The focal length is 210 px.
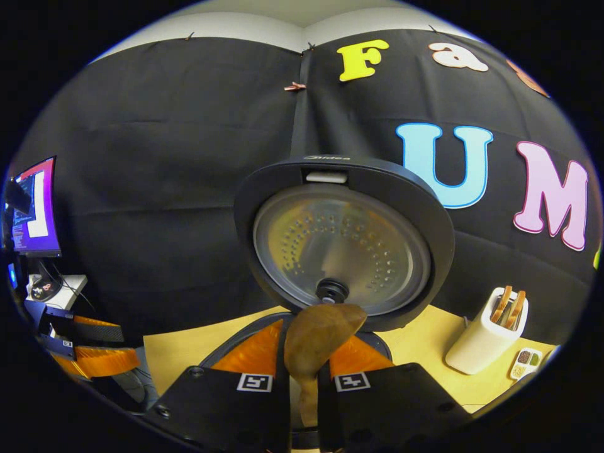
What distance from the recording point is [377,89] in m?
0.583

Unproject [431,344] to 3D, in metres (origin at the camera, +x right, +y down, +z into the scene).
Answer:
(0.324, 0.328, 0.336)

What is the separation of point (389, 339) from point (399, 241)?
407 millimetres

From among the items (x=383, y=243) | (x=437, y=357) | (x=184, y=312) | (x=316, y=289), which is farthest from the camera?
(x=184, y=312)

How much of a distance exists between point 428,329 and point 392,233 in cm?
46.2

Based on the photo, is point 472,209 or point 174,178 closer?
point 472,209

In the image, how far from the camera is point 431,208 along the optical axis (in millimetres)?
118

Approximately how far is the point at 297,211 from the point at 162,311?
1074mm

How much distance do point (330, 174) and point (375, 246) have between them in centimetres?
8.5

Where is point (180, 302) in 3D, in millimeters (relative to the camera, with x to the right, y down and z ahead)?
(-652, 458, 869)

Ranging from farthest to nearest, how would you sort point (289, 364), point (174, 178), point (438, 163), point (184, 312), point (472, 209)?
point (184, 312) → point (174, 178) → point (438, 163) → point (472, 209) → point (289, 364)

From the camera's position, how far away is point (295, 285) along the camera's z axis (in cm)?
27.0

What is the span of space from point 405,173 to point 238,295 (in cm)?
123.9

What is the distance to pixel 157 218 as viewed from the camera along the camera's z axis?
739 millimetres

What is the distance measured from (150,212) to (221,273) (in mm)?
544

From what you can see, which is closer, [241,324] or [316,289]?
[316,289]

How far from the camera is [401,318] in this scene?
0.200 metres

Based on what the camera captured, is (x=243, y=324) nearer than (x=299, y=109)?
Yes

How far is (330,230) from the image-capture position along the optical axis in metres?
0.189

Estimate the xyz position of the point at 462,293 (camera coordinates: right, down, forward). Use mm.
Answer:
(535, 247, 473)

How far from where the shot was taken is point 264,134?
919 millimetres

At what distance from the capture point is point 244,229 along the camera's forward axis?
0.226 m

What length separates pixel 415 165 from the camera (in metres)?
0.605
